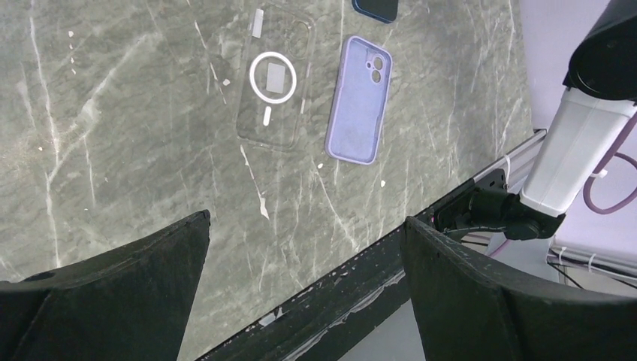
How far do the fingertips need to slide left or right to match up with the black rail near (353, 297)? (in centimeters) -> 5.4 cm to the right.
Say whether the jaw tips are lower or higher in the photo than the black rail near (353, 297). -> Higher.
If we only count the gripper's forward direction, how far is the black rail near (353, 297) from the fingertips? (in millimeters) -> Approximately 77 mm.
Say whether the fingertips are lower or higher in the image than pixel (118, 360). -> Higher.
